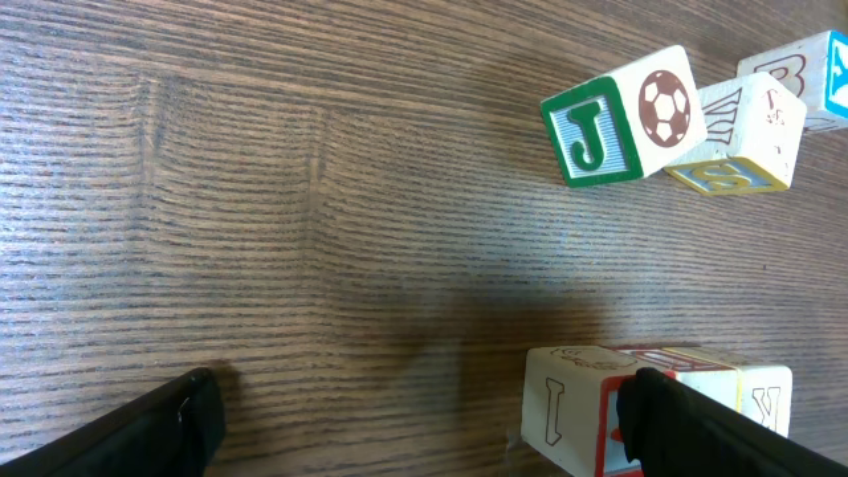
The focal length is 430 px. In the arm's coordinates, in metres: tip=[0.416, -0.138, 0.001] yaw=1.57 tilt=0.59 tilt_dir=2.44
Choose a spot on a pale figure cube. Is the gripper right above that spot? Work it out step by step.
Pale figure cube: at (626, 119)
Spot straight below the gripper: (388, 361)
Error right in the picture ≈ 0.055 m
Error up in the picture ≈ 0.065 m
Picture right, in the arm's axes = (cos(yaw), sin(yaw)) = (cos(1.57), sin(1.57)) = (0.001, 1.000)
Picture up, in the arm's axes = (-sin(yaw), cos(yaw)) = (-1.000, 0.001)
Move = error right × picture right + error up × picture up = 0.055 × (0.001, 1.000) + 0.065 × (-1.000, 0.001) = (-0.065, 0.055) m
Goal = tip + move = (0.416, -0.138) + (-0.065, 0.055) = (0.351, -0.083) m
Distance to move = √((-0.065)² + 0.055²) = 0.085 m
Lined up (within 0.02 m)? 0.085 ≥ 0.02, so no
